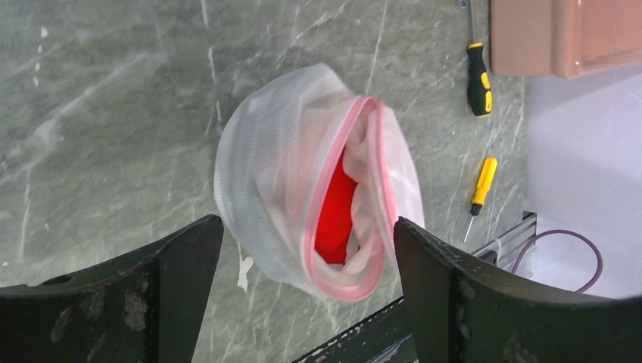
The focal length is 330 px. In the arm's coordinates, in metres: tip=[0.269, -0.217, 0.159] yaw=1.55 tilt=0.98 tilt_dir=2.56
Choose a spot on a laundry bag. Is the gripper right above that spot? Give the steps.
Laundry bag: at (317, 183)
Spot straight below the gripper: (200, 188)
Gap right in the image ~ 0.027 m
Gap up in the image ~ 0.014 m
Image right, in the arm's axes = (cos(yaw), sin(yaw)) = (cos(1.55), sin(1.55)) = (0.021, 1.000)
Image up, in the arm's axes = (-sin(yaw), cos(yaw)) = (-1.000, 0.021)
Move = gap right * image right + gap up * image up = 0.027 * (0.021, 1.000) + 0.014 * (-1.000, 0.021) = (-0.013, 0.027) m
Target = tip + move = (0.269, -0.217) + (-0.013, 0.027) = (0.256, -0.190) m
Length of the move = sqrt((-0.013)**2 + 0.027**2) = 0.030 m
Lined up (within 0.02 m)? 0.030 >= 0.02, so no
